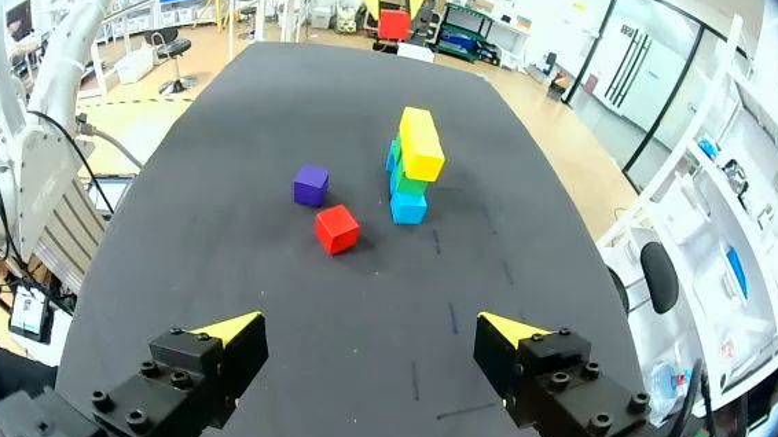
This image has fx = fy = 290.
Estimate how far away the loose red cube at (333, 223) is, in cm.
27.1
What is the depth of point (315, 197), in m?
0.30
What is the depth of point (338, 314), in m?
0.24
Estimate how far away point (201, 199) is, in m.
0.28
